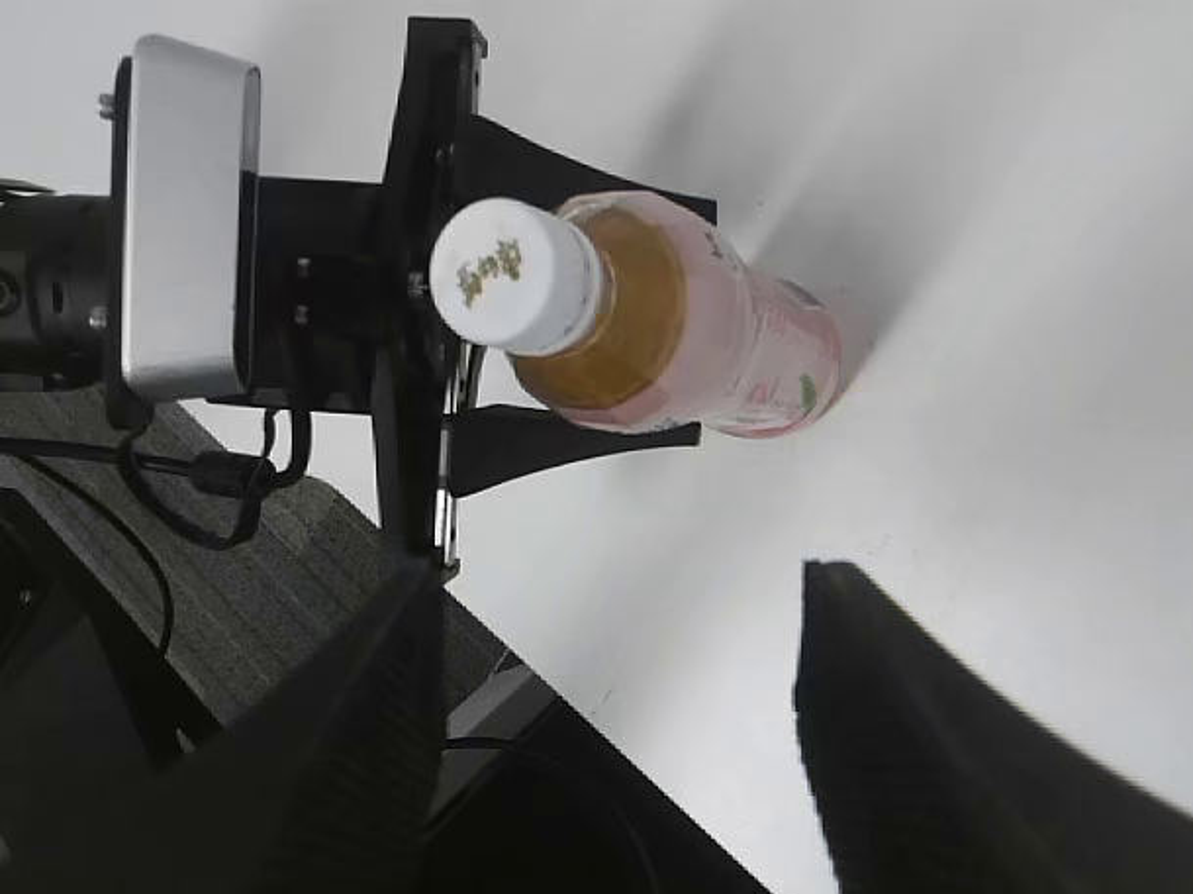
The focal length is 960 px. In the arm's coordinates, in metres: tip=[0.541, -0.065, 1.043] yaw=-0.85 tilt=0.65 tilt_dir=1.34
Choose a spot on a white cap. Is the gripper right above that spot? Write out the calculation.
White cap: at (516, 273)
Spot straight below the gripper: (894, 559)
Gap right in the picture ≈ -0.053 m
Gap up in the picture ≈ 0.069 m
Picture right, in the arm's axes = (cos(yaw), sin(yaw)) = (cos(-0.85), sin(-0.85)) = (0.660, -0.751)
Picture up, in the arm's axes = (-sin(yaw), cos(yaw)) = (0.751, 0.660)
Move = gap right × picture right + gap up × picture up = -0.053 × (0.660, -0.751) + 0.069 × (0.751, 0.660) = (0.017, 0.085) m
Goal = tip + move = (0.541, -0.065) + (0.017, 0.085) = (0.558, 0.020) m
Length of the move = √(0.017² + 0.085²) = 0.087 m
Lined up (within 0.02 m)? 0.087 ≥ 0.02, so no
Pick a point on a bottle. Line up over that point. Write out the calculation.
Bottle: at (633, 322)
Spot straight below the gripper: (894, 559)
Gap right in the picture ≈ -0.041 m
Gap up in the picture ≈ 0.064 m
Picture right, in the arm's axes = (cos(yaw), sin(yaw)) = (cos(-0.85), sin(-0.85)) = (0.660, -0.751)
Picture up, in the arm's axes = (-sin(yaw), cos(yaw)) = (0.751, 0.660)
Move = gap right × picture right + gap up × picture up = -0.041 × (0.660, -0.751) + 0.064 × (0.751, 0.660) = (0.021, 0.073) m
Goal = tip + move = (0.541, -0.065) + (0.021, 0.073) = (0.562, 0.008) m
Length of the move = √(0.021² + 0.073²) = 0.076 m
Lined up before the move (within 0.02 m)? 0.076 ≥ 0.02, so no
